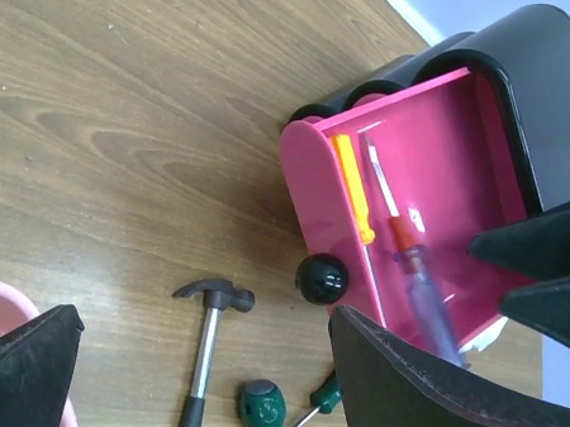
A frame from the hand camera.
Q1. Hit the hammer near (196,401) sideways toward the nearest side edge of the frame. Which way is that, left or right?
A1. left

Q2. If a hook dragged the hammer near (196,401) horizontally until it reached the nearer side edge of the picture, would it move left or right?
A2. left

